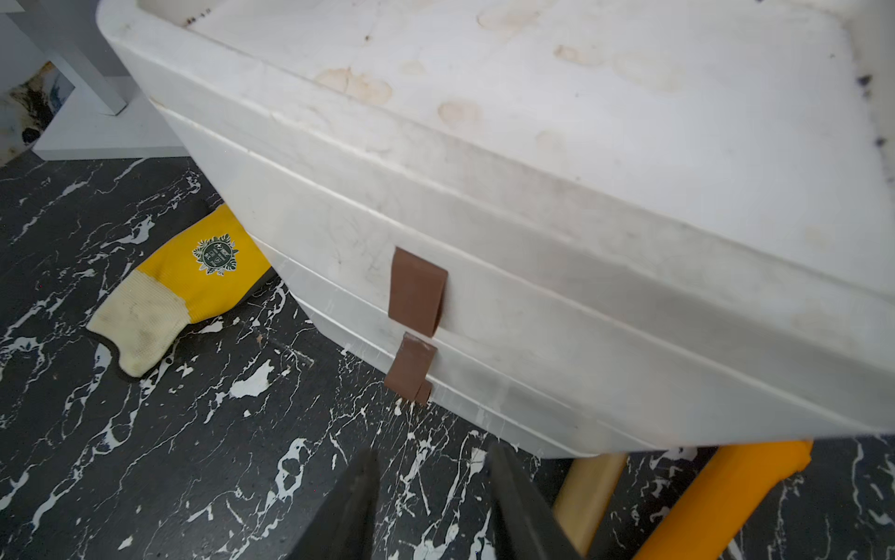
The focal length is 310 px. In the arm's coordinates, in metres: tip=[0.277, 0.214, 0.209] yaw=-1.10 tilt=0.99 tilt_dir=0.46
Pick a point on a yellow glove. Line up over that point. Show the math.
Yellow glove: at (209, 267)
Spot straight below the gripper: (436, 475)
Error right in the picture ≈ -0.234 m
Error up in the picture ≈ 0.171 m
Picture right, in the arm's axes = (cos(yaw), sin(yaw)) = (cos(-1.10), sin(-1.10)) = (0.454, -0.891)
Picture up, in the arm's axes = (-sin(yaw), cos(yaw)) = (0.891, 0.454)
Move = error right × picture right + error up × picture up = -0.234 × (0.454, -0.891) + 0.171 × (0.891, 0.454) = (0.046, 0.286) m
Target = tip + move = (0.277, 0.214) + (0.046, 0.286) = (0.323, 0.500) m
Distance to move = √(0.046² + 0.286²) = 0.290 m
Lined up already (within 0.02 m)? 0.290 ≥ 0.02, so no
